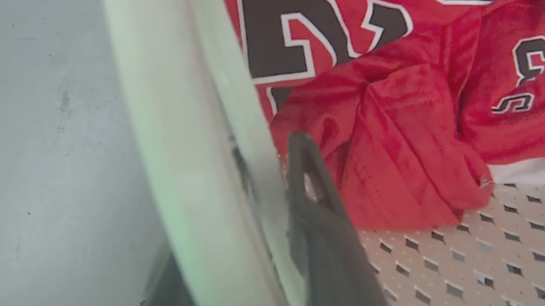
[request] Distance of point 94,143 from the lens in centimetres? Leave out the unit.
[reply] 25
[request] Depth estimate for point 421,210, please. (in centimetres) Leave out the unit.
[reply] 22
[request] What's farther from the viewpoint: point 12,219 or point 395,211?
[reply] point 12,219
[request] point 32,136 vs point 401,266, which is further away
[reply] point 32,136
